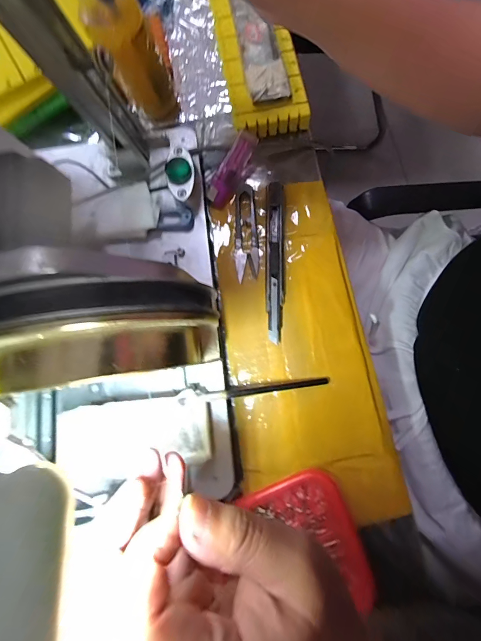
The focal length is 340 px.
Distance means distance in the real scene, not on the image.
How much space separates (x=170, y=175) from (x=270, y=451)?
0.26 meters

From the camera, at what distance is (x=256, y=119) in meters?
0.32

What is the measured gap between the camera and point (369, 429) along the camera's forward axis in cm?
31.0

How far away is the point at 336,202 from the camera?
1.468ft

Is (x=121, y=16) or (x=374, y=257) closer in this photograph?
(x=121, y=16)

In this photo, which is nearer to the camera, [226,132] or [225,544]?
[225,544]

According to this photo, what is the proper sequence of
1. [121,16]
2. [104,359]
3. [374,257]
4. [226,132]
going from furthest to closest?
[374,257] > [226,132] > [121,16] > [104,359]

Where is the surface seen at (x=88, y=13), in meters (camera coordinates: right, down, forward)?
(-0.123, -0.252, 0.253)

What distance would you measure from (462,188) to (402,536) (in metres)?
0.42

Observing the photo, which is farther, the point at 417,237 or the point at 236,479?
the point at 417,237

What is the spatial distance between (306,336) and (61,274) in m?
0.23

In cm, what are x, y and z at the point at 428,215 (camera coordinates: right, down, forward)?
(26.2, -14.8, 43.0)

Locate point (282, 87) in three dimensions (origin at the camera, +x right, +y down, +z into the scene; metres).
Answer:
(0.044, -0.244, 0.316)

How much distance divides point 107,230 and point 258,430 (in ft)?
0.74

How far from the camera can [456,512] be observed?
0.36 m

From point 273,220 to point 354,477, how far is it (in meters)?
0.24

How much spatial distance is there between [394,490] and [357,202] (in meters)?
0.35

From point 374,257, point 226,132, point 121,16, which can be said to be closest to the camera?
point 121,16

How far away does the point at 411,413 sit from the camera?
0.35m

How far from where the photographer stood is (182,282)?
0.17 metres

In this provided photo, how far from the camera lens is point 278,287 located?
0.32 metres

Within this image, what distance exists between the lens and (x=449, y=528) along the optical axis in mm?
358

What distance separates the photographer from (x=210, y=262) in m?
0.33
